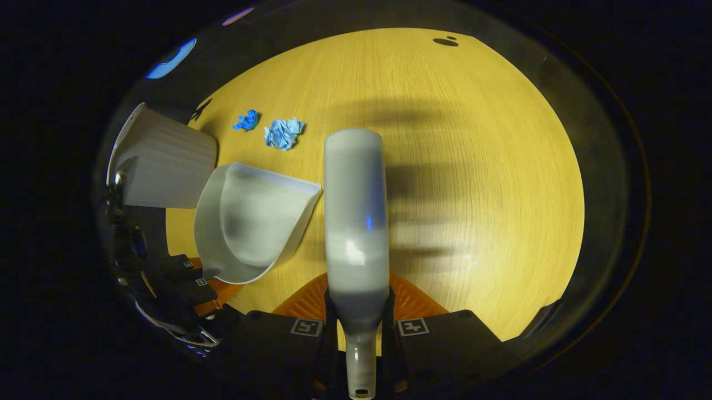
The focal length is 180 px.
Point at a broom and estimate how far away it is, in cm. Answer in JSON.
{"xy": [356, 217], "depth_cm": 9.0}
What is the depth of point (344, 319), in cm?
9.2
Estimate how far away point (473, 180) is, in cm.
15.6
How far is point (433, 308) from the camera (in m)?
0.079
